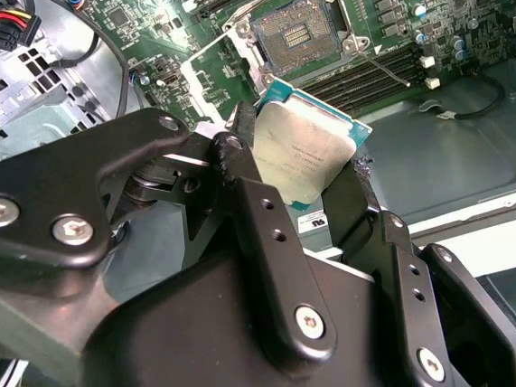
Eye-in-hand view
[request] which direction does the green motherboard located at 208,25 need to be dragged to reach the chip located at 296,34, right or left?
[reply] right
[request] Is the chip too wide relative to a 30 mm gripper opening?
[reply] Yep
